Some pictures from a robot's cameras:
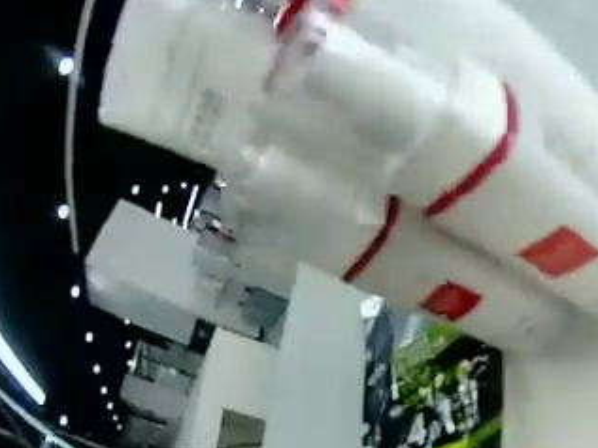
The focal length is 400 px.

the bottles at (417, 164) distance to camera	7.0 centimeters
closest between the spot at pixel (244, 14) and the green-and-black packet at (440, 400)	The spot at pixel (244, 14)
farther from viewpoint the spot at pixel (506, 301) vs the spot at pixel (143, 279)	The spot at pixel (143, 279)
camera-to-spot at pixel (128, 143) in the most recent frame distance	490.6 centimeters
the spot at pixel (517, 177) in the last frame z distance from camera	6.5 centimeters
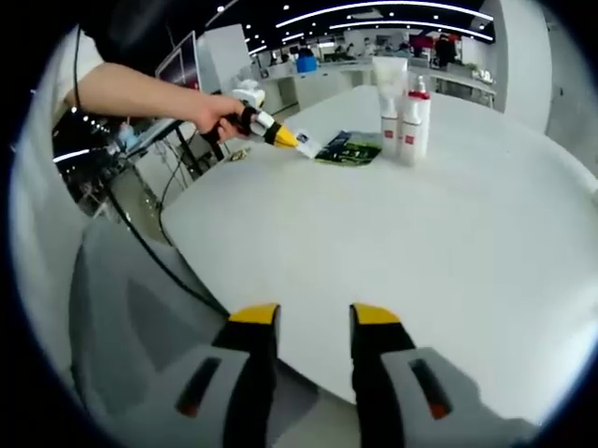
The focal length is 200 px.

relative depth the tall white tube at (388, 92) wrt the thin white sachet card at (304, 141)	-11.4 centimeters
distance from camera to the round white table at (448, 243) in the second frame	19.2 centimeters
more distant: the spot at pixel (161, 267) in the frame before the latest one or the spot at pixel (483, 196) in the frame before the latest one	The spot at pixel (161, 267) in the frame before the latest one
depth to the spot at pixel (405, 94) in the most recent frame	24.7 centimeters
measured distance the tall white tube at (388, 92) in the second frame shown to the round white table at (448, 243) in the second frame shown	25.1 centimeters
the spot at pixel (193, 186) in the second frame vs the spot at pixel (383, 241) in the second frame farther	The spot at pixel (193, 186) in the second frame
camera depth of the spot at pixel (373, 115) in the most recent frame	50.4 centimeters
